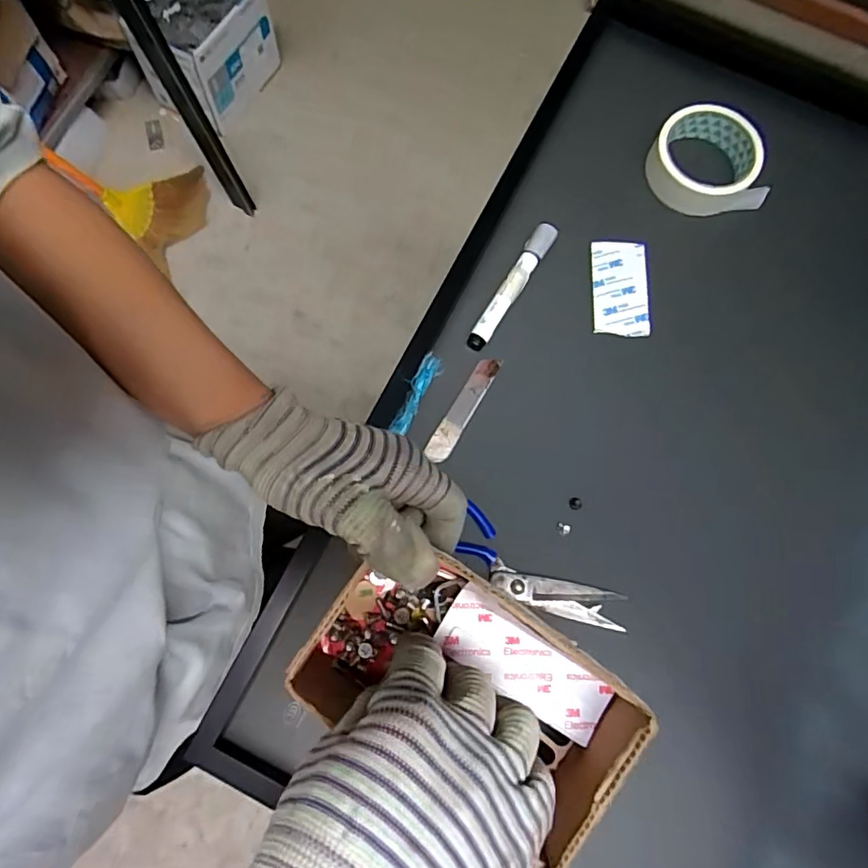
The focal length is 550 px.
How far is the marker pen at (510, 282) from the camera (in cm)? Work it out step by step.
Opposite edges: (551, 224), (470, 348)
True span across the view ~ 12.9 cm
Span in pixels = sqrt((551 - 470)**2 + (348 - 224)**2) = 148 px
Depth = focal length * true span / span in pixels = 550 * 12.9 / 148 = 47.9 cm
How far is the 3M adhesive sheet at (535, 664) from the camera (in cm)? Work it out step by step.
Opposite edges: (448, 609), (598, 722)
True span across the view ~ 9.5 cm
Span in pixels = sqrt((598 - 448)**2 + (722 - 609)**2) = 188 px
Depth = focal length * true span / span in pixels = 550 * 9.5 / 188 = 27.8 cm
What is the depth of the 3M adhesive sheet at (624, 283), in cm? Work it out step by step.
Opposite edges: (618, 241), (622, 337)
True span across the view ~ 8.7 cm
Span in pixels = sqrt((622 - 618)**2 + (337 - 241)**2) = 96 px
Depth = focal length * true span / span in pixels = 550 * 8.7 / 96 = 49.8 cm
